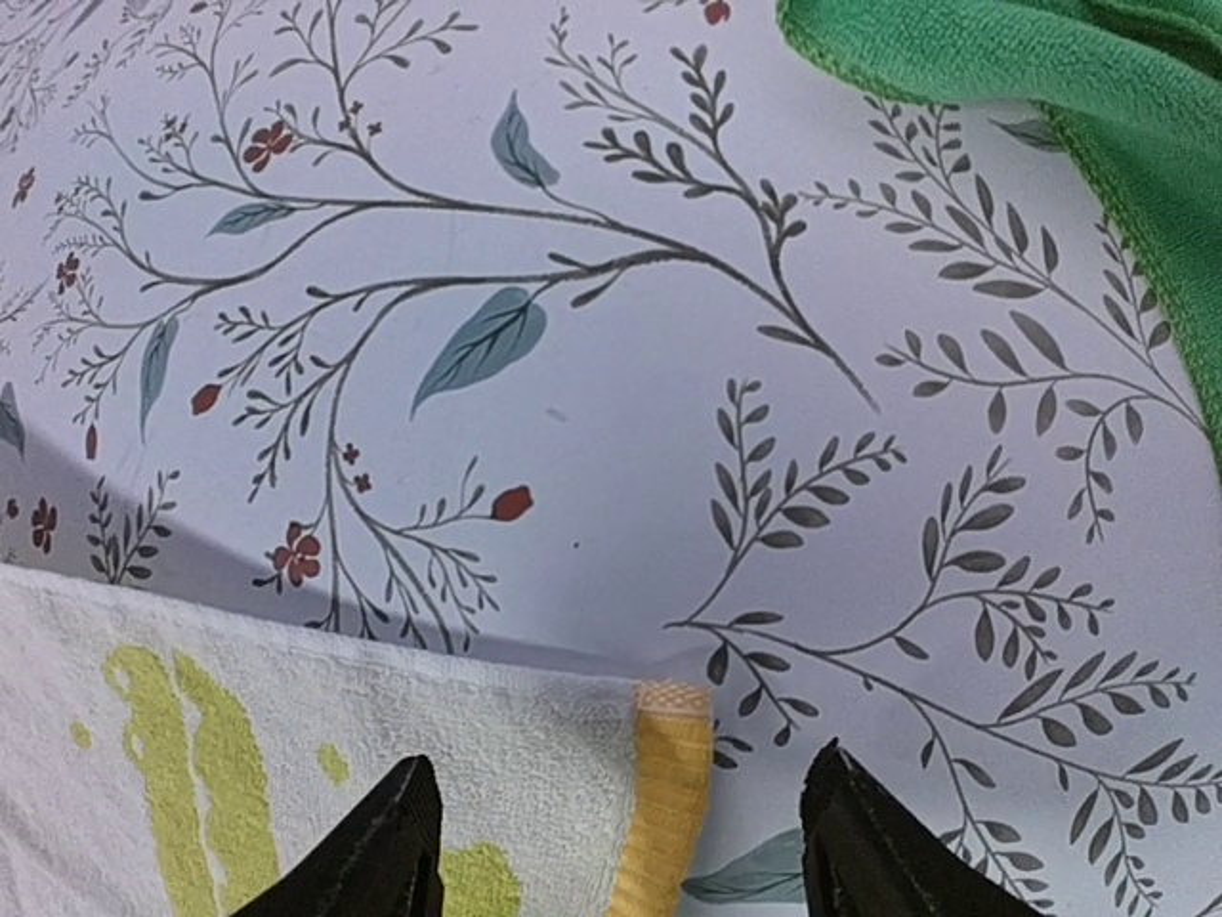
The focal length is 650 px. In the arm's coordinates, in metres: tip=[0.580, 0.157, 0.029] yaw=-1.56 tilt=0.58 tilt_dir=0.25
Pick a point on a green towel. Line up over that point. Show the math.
Green towel: pixel (1121, 75)
Going straight down, the gripper lands at: (637, 750)
Offset right in the picture ≈ 0.094 m
Offset up in the picture ≈ 0.114 m
Picture right, in the arm's axes = (cos(yaw), sin(yaw)) = (cos(-1.56), sin(-1.56)) = (0.011, -1.000)
Picture up, in the arm's axes = (-sin(yaw), cos(yaw)) = (1.000, 0.011)
Move = offset right × picture right + offset up × picture up = 0.094 × (0.011, -1.000) + 0.114 × (1.000, 0.011) = (0.115, -0.093) m
New position = tip + move = (0.580, 0.157) + (0.115, -0.093) = (0.695, 0.064) m
Length of the move = √(0.115² + (-0.093)²) = 0.148 m
Lined up before moving (within 0.02 m)? 0.148 ≥ 0.02, so no
